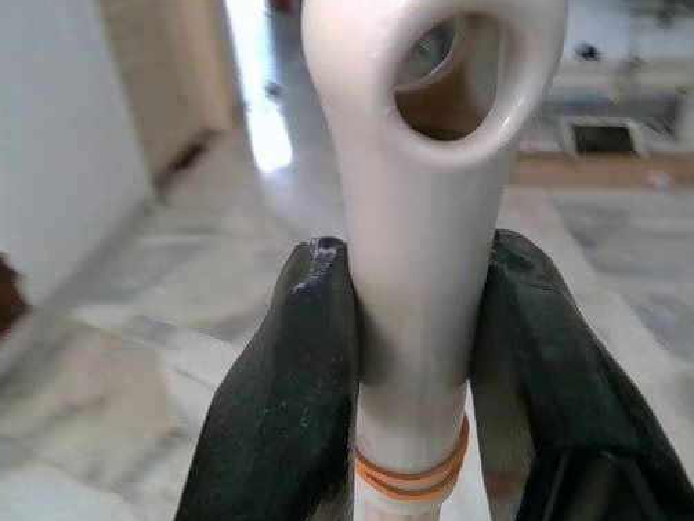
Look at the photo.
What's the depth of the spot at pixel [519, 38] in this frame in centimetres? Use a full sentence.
Looking through the camera, the spot at pixel [519, 38] is about 6.2cm away.

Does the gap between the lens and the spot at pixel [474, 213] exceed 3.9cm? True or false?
True

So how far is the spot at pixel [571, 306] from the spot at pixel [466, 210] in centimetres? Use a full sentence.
Between the spot at pixel [571, 306] and the spot at pixel [466, 210], the distance is 2.8cm.

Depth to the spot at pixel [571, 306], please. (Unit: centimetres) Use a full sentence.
The depth of the spot at pixel [571, 306] is 8.5cm.

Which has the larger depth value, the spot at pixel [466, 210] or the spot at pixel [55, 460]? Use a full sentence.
Of the spot at pixel [466, 210] and the spot at pixel [55, 460], the one with the larger depth is the spot at pixel [55, 460].

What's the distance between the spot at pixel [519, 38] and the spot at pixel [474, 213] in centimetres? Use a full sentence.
The spot at pixel [519, 38] and the spot at pixel [474, 213] sit about 2.1cm from each other.

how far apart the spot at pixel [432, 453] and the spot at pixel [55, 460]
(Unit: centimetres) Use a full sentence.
Going straight from the spot at pixel [432, 453] to the spot at pixel [55, 460] covers 109.8cm.

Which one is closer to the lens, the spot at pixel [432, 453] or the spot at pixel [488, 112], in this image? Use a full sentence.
Of the spot at pixel [432, 453] and the spot at pixel [488, 112], nearest the camera position is the spot at pixel [488, 112].

